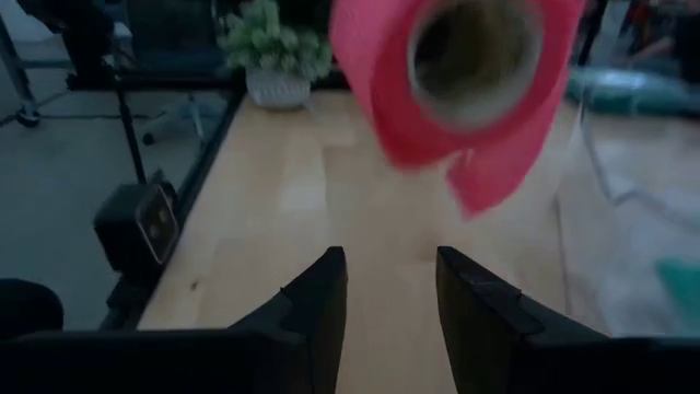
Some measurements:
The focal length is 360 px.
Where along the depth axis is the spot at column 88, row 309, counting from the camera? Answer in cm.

112.0 centimetres.

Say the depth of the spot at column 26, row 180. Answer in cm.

173.1 centimetres.

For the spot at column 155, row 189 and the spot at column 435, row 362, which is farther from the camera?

The spot at column 155, row 189.

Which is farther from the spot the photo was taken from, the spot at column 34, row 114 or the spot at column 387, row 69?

The spot at column 34, row 114.

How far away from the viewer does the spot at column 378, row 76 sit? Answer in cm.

6.9 centimetres.

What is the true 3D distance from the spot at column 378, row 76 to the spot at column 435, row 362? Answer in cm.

17.4 centimetres.

